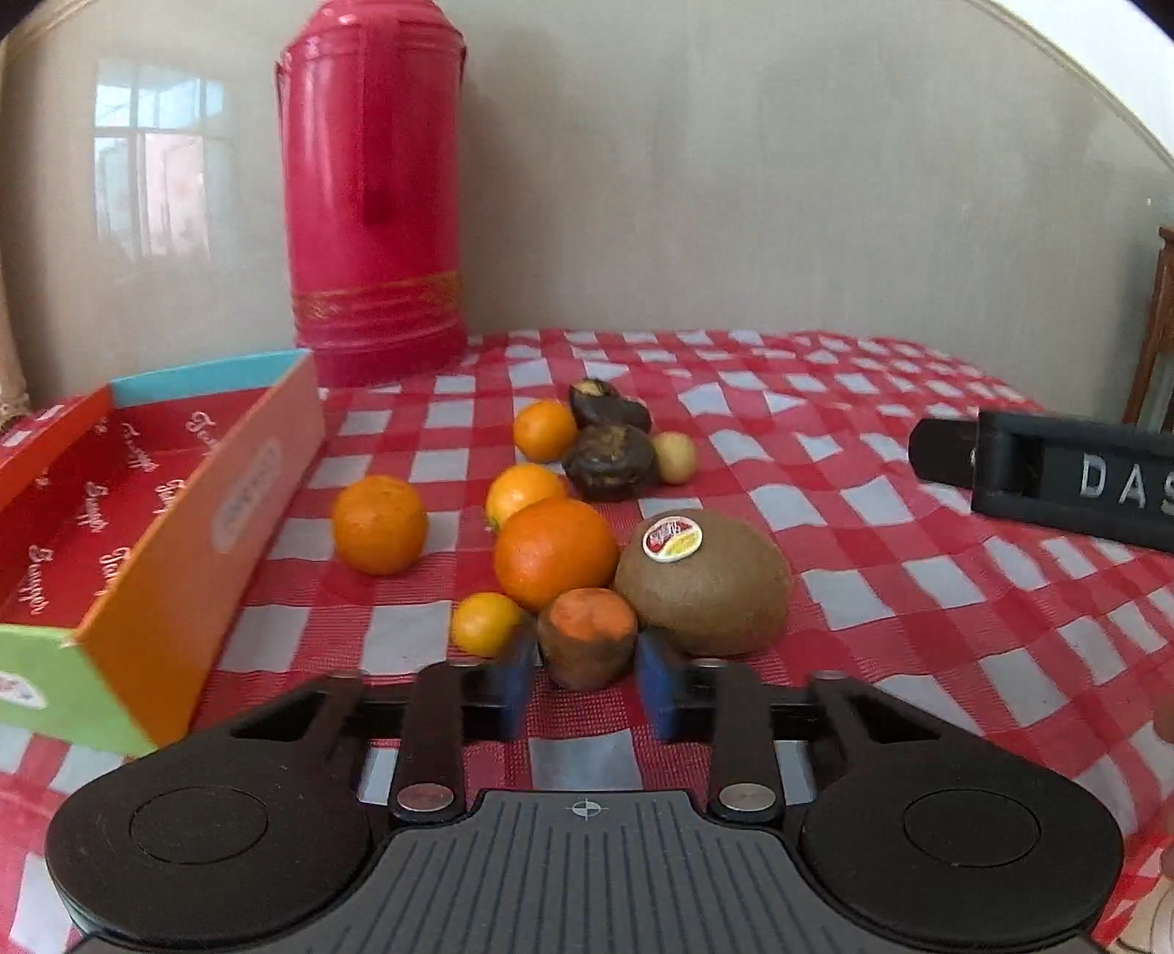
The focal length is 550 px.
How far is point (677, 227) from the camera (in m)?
0.486
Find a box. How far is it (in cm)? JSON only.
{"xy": [144, 494], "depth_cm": 23.8}
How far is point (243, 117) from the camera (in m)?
0.352
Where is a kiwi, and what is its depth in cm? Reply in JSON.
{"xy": [719, 601], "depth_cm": 15.1}
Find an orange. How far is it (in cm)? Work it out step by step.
Position in the image: (376, 518)
Endpoints: (380, 475), (380, 575)
Apparent size = 575 - 475 = 100 px
Real size ≈ 3.7 cm
Depth = focal length · real size / apparent size = 550 · 3.7 / 100 = 20.4 cm
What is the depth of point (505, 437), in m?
0.306
